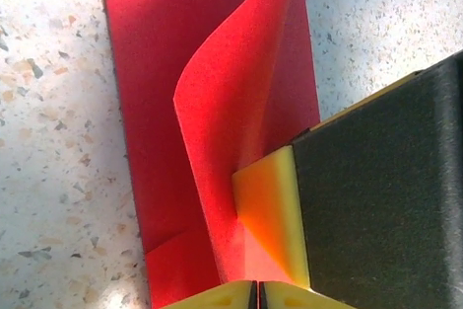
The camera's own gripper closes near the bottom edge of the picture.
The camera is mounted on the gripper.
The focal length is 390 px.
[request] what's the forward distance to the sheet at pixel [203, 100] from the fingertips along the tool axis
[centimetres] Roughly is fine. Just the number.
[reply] 5
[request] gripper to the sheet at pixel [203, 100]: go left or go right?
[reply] left
